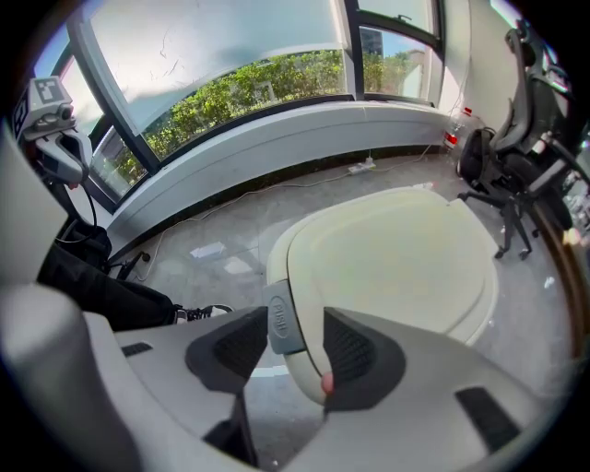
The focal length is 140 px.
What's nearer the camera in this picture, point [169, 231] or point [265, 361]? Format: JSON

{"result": "point [265, 361]"}

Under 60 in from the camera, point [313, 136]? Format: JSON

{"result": true}

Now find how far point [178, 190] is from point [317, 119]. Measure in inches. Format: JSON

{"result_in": 38.4}

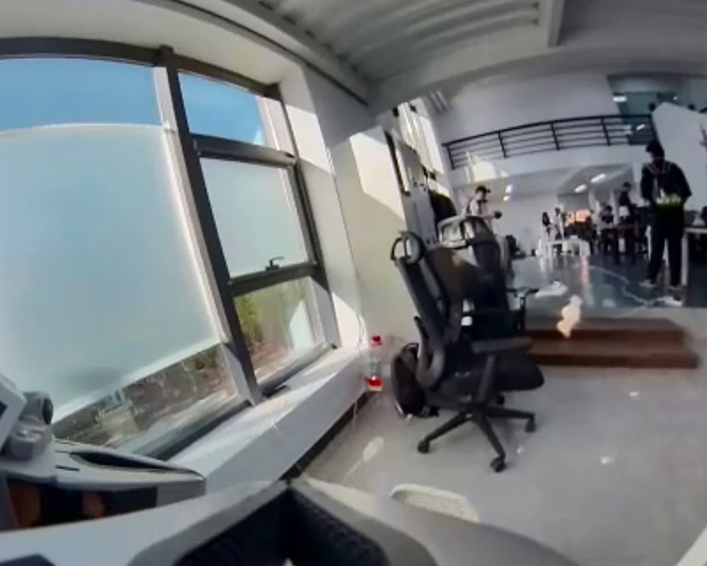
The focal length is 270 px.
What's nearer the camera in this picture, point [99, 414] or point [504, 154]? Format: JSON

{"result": "point [99, 414]"}

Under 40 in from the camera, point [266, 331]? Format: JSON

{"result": false}

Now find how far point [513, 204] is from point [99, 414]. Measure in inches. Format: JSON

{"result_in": 252.9}

